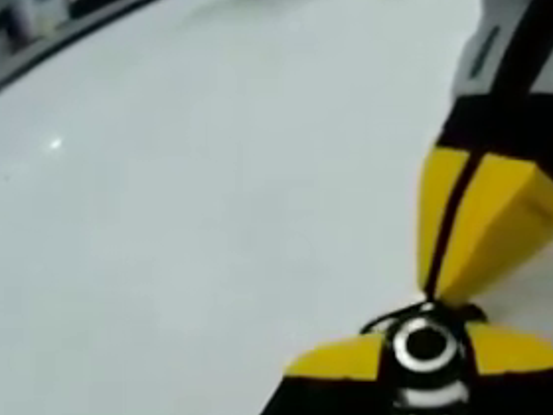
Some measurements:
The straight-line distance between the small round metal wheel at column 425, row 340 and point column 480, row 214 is 4 centimetres.
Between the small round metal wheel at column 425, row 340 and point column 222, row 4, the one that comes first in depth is the small round metal wheel at column 425, row 340.
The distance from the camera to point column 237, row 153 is 28 centimetres.
